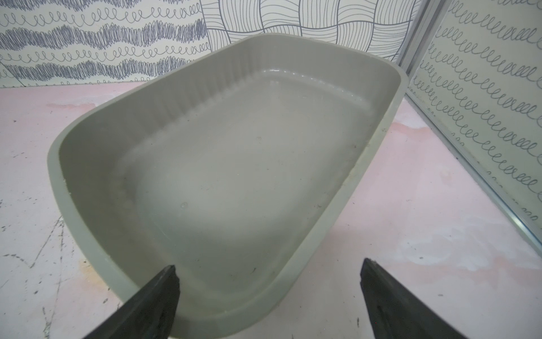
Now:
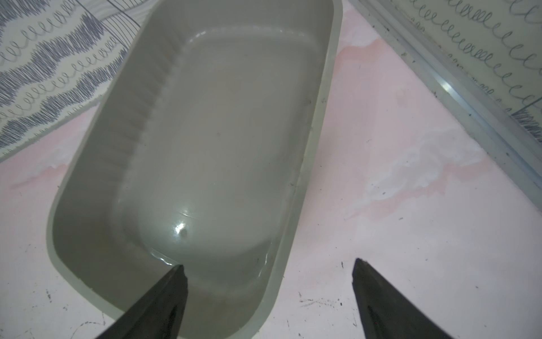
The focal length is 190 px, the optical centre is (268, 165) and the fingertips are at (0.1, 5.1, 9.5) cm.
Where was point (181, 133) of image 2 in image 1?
[222, 126]
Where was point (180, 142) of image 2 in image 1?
[217, 132]
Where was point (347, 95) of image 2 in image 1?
[392, 156]
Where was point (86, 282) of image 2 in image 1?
[73, 198]
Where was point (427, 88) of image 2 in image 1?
[473, 179]
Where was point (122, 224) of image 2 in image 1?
[126, 172]
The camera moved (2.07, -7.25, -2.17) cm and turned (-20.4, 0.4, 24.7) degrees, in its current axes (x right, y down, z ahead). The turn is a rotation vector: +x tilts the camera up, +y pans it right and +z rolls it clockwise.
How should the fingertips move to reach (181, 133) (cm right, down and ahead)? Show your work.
In image 1: (222, 126)
Lens distortion: small
With the camera's turn undone = (222, 126) rotated by (20.4, -0.4, -24.7) degrees = (185, 77)
Disparity in y = 77 - 133 = -56 px
Pixels from centre = 77 - 165 = -88 px
Depth = (focal length · move down - pixels from centre · move ahead) / disparity = (190 · (-7.25) - (-88) · (-2.17)) / (-56) = (-1377.5 - 190.96) / (-56) = -1568.46 / (-56) = 28.0 cm
Right of the camera ≈ -12.9 cm
Down from the camera ≈ -4.5 cm
Offset = (right, down, depth) - fingertips = (-12.9, -4.5, 28.0) - (0.1, 5.1, 9.5) = (-13.0, -9.6, 18.5) cm
Between the fingers? no
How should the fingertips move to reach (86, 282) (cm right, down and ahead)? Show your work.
In image 1: (73, 198)
Lens distortion: small, but non-square pixels can throw off triangulation
Depth by eye ≈ 17.3 cm
Right of the camera ≈ -16.6 cm
Down from the camera ≈ 10.0 cm
Offset = (right, down, depth) - fingertips = (-16.6, 10.0, 17.3) - (0.1, 5.1, 9.5) = (-16.7, 4.9, 7.8) cm
Between the fingers? no
